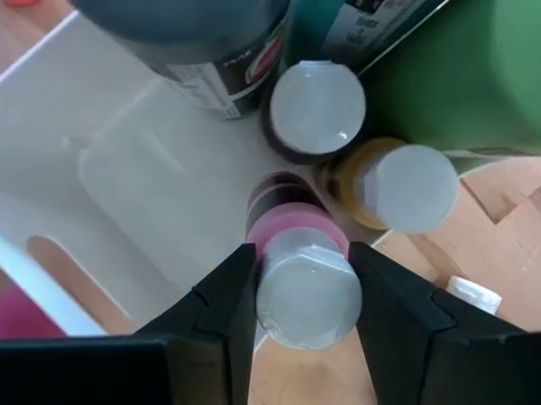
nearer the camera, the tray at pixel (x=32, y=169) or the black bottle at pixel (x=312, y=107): black bottle
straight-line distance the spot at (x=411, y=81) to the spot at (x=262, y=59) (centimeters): 5
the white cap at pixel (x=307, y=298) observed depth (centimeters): 9
